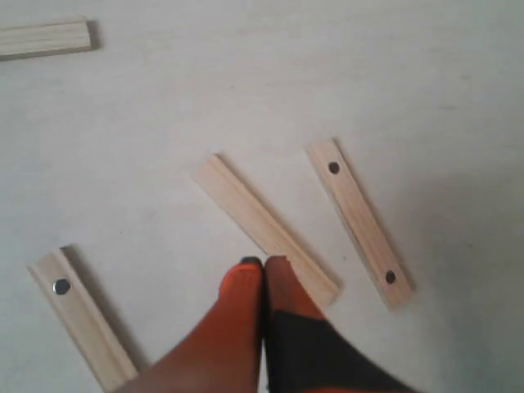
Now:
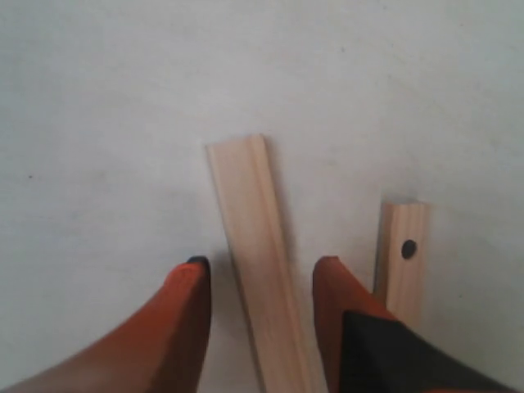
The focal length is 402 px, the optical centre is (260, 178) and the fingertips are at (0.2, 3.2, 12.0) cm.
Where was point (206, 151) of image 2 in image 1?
[193, 178]
